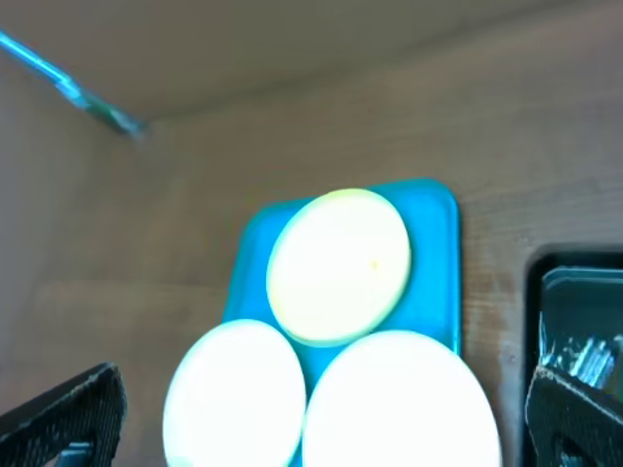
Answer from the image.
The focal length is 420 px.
Q: Guess how far the surface at <327, 167> is from the lens. I need it in cm.
A: The depth is 59.3 centimetres.
Q: distance the surface at <327, 167> and the surface at <152, 243>
I need it in cm.
A: 36.0 centimetres or so.
Q: Guess how far the surface at <152, 243> is from the lens. I need it in cm.
A: About 75.2 centimetres from the camera.
Q: Guess how far the surface at <593, 308> is from the lens. I need it in cm.
A: The depth is 33.7 centimetres.
Q: In this picture, how far from the camera is the surface at <174, 311> (cm)?
A: I'd estimate 63.4 centimetres.
Q: From the camera, how far is the surface at <617, 68> (cm)?
A: Roughly 42.3 centimetres.
